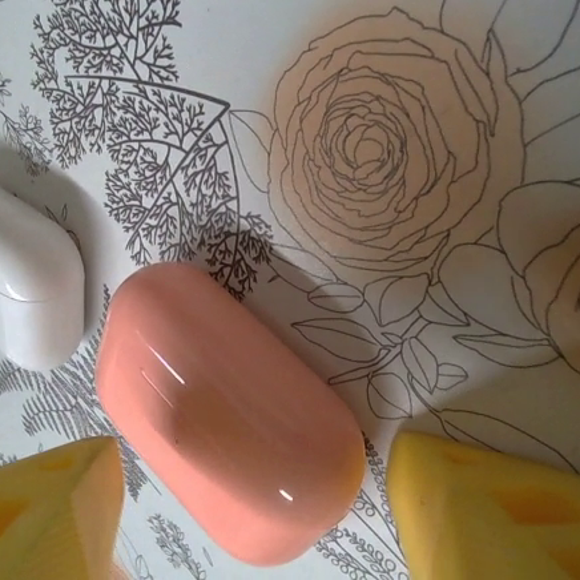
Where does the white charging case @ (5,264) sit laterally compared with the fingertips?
0.060 m left.

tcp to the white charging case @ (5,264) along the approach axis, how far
~0.042 m.

